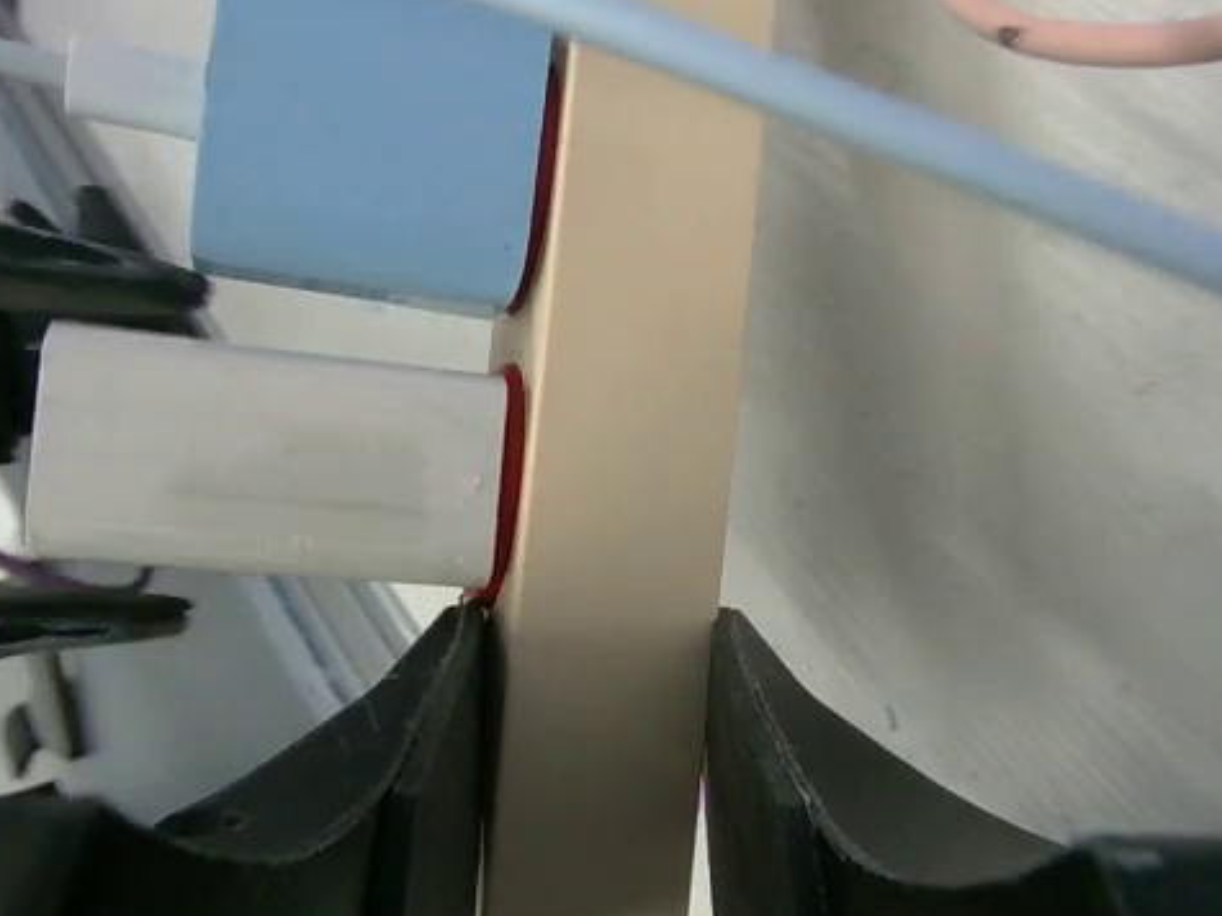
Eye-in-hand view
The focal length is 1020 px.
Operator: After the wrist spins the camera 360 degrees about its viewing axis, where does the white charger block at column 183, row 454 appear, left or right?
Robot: Left
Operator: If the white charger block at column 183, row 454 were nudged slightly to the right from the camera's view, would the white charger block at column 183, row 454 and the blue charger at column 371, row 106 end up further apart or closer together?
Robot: Closer together
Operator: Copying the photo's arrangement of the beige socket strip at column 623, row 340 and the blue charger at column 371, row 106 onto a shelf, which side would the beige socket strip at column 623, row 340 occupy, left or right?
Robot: Right
